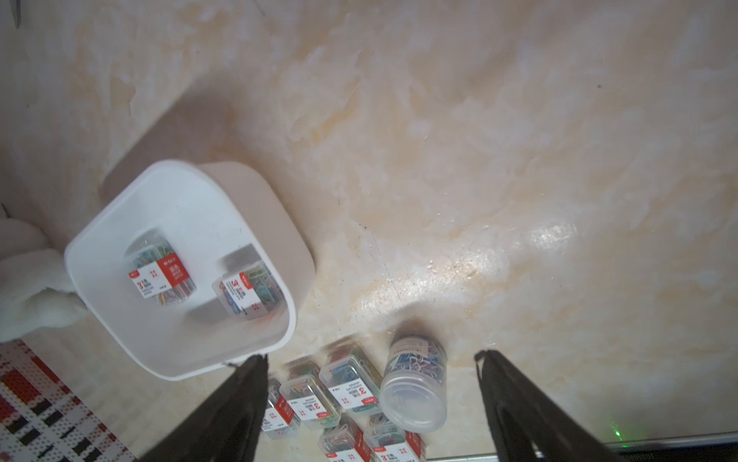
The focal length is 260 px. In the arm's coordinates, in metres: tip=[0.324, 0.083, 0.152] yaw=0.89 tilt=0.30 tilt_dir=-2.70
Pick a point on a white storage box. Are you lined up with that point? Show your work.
White storage box: pixel (213, 207)
Going straight down, the gripper lands at: (416, 233)
Offset right in the image ≈ -0.211 m
Offset up in the image ≈ 0.009 m
Image right, in the arm's axes = (cos(yaw), sin(yaw)) = (cos(0.89), sin(0.89)) = (0.629, 0.777)
Image up, in the arm's axes = (-sin(yaw), cos(yaw)) = (-0.777, 0.629)
Move = offset right × image right + offset up × image up = -0.211 × (0.629, 0.777) + 0.009 × (-0.777, 0.629) = (-0.140, -0.158) m
Goal = tip + move = (0.324, 0.083) + (-0.140, -0.158) = (0.184, -0.075) m
Distance to move = √((-0.140)² + (-0.158)²) = 0.211 m
Lined up (within 0.02 m)? 0.211 ≥ 0.02, so no
